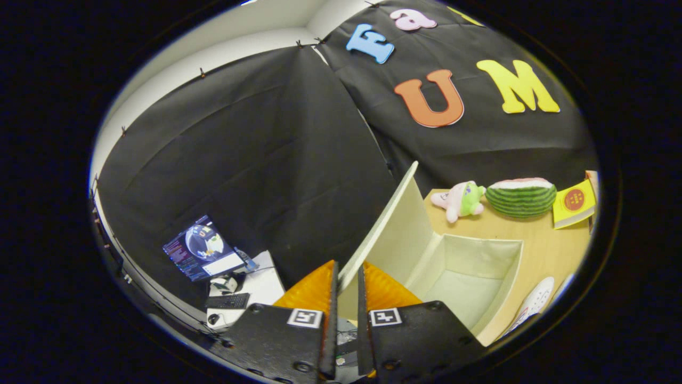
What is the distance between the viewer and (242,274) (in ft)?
2.554

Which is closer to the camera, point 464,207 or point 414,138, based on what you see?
point 464,207

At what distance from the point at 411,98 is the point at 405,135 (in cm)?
23.5

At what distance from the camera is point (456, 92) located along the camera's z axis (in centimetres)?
48.3

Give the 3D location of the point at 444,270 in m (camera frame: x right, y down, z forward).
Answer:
(0.285, 0.253, 0.387)

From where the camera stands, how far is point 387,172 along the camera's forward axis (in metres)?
0.989

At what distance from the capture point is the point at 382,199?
102.2 centimetres

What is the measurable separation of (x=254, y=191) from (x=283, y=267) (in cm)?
57.2

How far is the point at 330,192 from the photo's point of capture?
92.9 cm

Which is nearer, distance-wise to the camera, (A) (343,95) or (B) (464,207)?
(B) (464,207)

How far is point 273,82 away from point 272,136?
0.381m

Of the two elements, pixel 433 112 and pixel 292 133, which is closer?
pixel 433 112

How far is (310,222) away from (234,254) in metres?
0.475

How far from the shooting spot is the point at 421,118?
69.7 cm

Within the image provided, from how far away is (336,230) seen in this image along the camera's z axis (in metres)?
0.986

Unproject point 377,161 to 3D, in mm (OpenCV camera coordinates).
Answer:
(181, -213, 961)

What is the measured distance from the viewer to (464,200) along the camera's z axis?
515 millimetres
